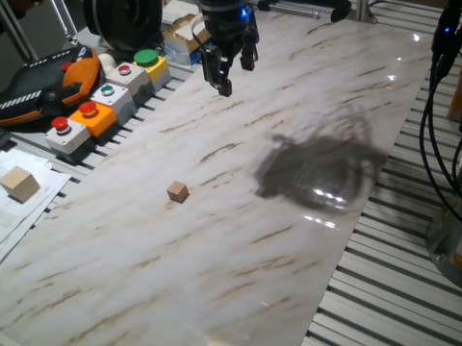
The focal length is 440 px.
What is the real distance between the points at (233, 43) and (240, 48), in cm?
3.7
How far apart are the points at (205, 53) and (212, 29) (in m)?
0.04
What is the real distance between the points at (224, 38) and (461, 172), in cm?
45.3
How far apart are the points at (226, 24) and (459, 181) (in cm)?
45.8
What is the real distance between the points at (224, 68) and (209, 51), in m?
0.05
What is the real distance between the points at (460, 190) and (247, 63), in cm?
45.8
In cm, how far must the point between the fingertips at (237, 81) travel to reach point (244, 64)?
4.4
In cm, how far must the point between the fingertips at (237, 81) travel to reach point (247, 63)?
4.4
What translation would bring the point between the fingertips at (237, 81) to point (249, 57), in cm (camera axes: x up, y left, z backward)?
4.6, -2.4, -0.1
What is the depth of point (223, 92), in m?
0.81
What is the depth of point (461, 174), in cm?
72.4
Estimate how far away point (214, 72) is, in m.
0.75
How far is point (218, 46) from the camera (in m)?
0.75
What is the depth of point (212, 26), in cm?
72.8
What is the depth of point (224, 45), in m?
0.76
